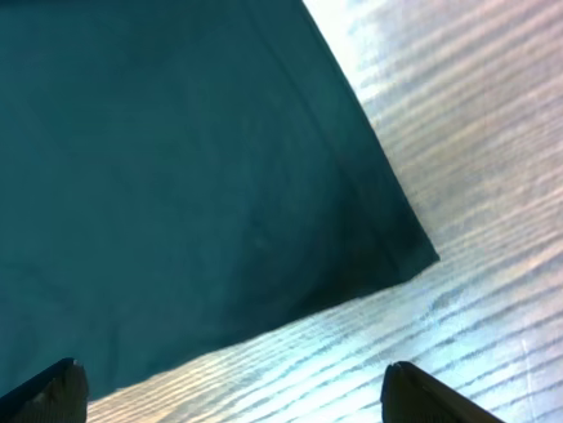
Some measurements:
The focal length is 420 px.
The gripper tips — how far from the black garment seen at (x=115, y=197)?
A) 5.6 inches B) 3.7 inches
A) 5.6 inches
